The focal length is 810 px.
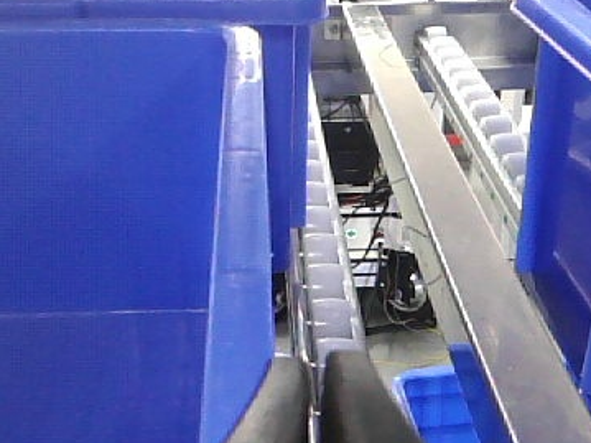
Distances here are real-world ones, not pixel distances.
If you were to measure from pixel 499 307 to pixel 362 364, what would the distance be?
303 millimetres

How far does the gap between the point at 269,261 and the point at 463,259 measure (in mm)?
254

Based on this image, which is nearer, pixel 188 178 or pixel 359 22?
pixel 188 178

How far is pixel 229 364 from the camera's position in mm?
170

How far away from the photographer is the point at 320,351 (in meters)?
0.423

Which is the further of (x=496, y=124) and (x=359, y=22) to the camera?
(x=359, y=22)

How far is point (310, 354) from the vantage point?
1.429 ft

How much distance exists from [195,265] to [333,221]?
151mm

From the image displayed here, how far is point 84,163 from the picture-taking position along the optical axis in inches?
15.71

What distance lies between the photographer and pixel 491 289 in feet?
1.363

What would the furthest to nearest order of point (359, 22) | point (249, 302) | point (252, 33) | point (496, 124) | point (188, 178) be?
1. point (359, 22)
2. point (496, 124)
3. point (188, 178)
4. point (252, 33)
5. point (249, 302)

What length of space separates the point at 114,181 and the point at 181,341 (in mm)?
88

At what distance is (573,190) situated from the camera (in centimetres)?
38.6

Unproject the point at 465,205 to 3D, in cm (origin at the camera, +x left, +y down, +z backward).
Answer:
(-10.5, -1.0, -50.1)

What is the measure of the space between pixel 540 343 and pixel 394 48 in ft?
1.565

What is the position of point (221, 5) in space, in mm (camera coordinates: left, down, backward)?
(35, -103, -385)

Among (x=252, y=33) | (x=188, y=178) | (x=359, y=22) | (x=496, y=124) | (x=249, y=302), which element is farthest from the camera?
(x=359, y=22)

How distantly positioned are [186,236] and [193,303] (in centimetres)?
4.1

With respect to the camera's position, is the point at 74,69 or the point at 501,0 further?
the point at 501,0

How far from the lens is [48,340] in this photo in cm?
42.4

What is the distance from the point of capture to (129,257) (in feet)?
1.394

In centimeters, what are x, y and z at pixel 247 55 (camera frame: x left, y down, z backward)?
(1.9, -6.7, -32.5)

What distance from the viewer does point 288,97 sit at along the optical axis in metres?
0.415
